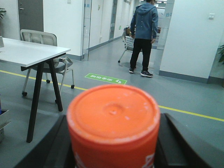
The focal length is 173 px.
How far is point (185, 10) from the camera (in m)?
3.275
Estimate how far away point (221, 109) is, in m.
2.489
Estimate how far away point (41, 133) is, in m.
1.649
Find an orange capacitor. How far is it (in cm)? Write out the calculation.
Location: (114, 123)
Opposite edges: (68, 126), (159, 126)
Size in the image = 159 - 68 = 91 px
Real size ≈ 4.0 cm
Depth = focal length * real size / size in the image = 173 * 4.0 / 91 = 7.6 cm
